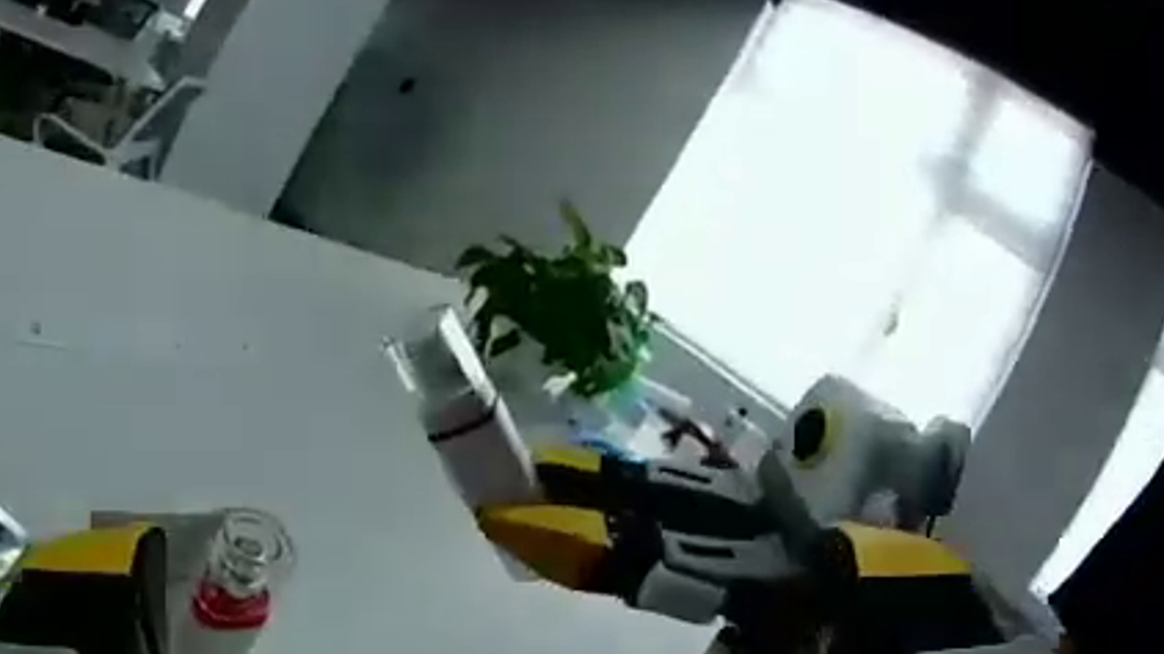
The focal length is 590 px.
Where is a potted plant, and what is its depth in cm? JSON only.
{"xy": [555, 315], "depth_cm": 104.8}
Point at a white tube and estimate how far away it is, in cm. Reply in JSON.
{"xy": [464, 418], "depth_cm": 20.3}
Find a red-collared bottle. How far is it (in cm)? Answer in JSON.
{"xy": [235, 583], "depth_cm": 21.9}
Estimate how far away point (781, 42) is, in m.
2.425
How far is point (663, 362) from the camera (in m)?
2.479
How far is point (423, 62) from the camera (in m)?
3.576
